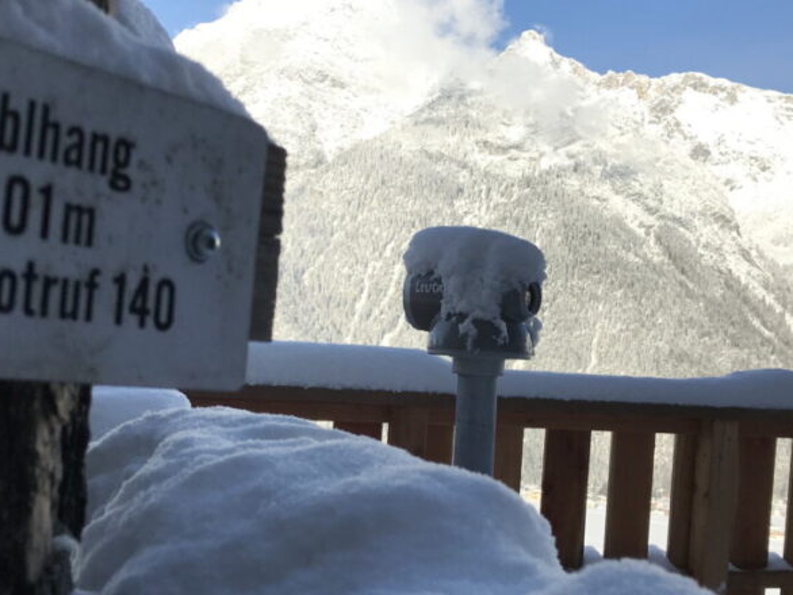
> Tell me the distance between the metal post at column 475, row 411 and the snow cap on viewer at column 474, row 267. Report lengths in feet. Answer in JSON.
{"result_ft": 1.4}
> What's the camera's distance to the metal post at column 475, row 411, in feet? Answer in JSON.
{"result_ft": 12.2}
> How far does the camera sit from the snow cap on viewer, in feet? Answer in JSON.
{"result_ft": 11.8}
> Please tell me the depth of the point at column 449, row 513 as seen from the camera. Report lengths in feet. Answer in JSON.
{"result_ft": 6.9}
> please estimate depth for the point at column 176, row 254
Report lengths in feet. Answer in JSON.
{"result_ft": 6.2}
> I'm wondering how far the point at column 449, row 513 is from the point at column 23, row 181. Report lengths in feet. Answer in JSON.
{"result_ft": 2.7}
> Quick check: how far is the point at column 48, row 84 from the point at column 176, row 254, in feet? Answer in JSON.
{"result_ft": 0.9}
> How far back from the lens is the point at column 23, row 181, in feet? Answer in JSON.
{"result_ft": 5.9}
